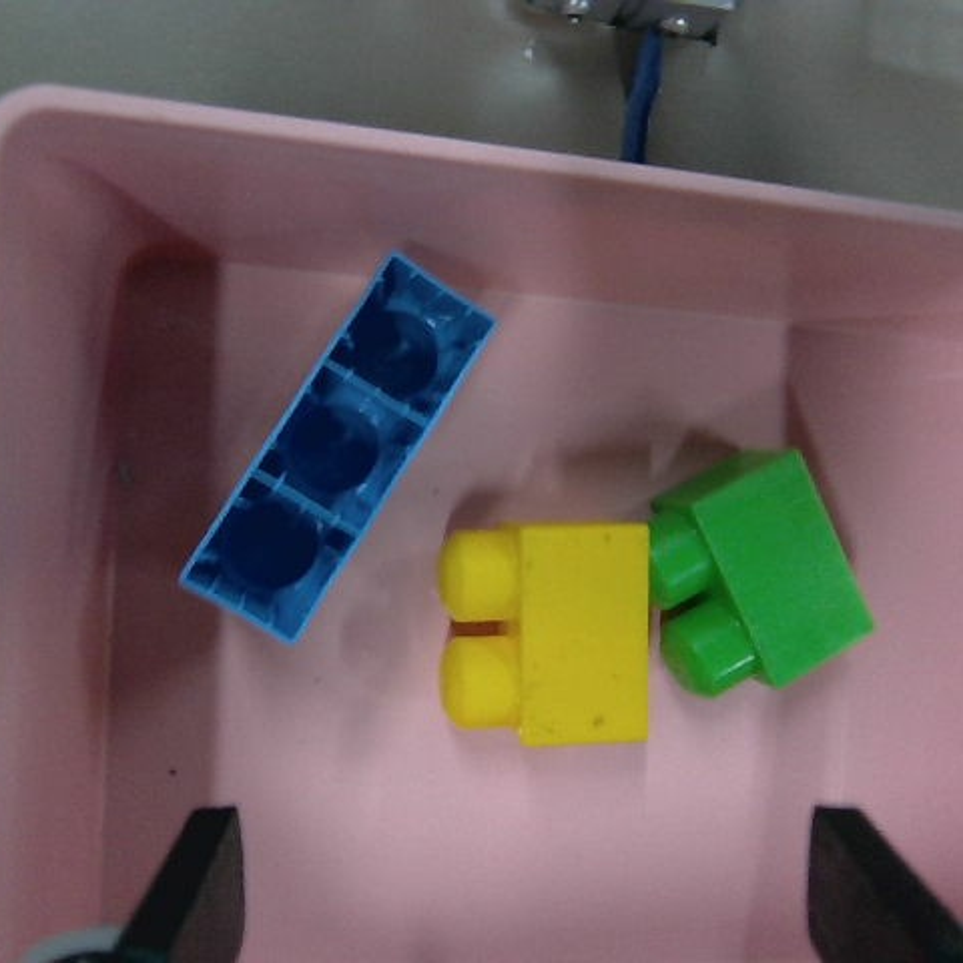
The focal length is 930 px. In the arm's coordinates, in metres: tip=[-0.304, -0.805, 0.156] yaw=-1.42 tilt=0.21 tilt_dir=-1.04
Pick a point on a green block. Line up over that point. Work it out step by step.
Green block: pixel (757, 590)
Spot straight below the gripper: (412, 639)
Error right in the picture ≈ 0.107 m
Error up in the picture ≈ 0.017 m
Picture right, in the arm's axes = (cos(yaw), sin(yaw)) = (cos(-1.42), sin(-1.42)) = (0.150, -0.989)
Picture up, in the arm's axes = (-sin(yaw), cos(yaw)) = (0.989, 0.150)
Move = error right * picture right + error up * picture up = 0.107 * (0.150, -0.989) + 0.017 * (0.989, 0.150) = (0.033, -0.103) m
Goal = tip + move = (-0.304, -0.805) + (0.033, -0.103) = (-0.271, -0.908) m
Length of the move = sqrt(0.033^2 + (-0.103)^2) = 0.108 m
Lined up before the move (within 0.02 m)? 0.108 >= 0.02, so no
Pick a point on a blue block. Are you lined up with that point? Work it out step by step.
Blue block: pixel (386, 380)
Spot straight below the gripper: (412, 639)
Error right in the picture ≈ -0.011 m
Error up in the picture ≈ 0.085 m
Picture right, in the arm's axes = (cos(yaw), sin(yaw)) = (cos(-1.42), sin(-1.42)) = (0.150, -0.989)
Picture up, in the arm's axes = (-sin(yaw), cos(yaw)) = (0.989, 0.150)
Move = error right * picture right + error up * picture up = -0.011 * (0.150, -0.989) + 0.085 * (0.989, 0.150) = (0.082, 0.024) m
Goal = tip + move = (-0.304, -0.805) + (0.082, 0.024) = (-0.222, -0.781) m
Length of the move = sqrt(0.082^2 + 0.024^2) = 0.085 m
Lined up (within 0.02 m)? 0.085 >= 0.02, so no
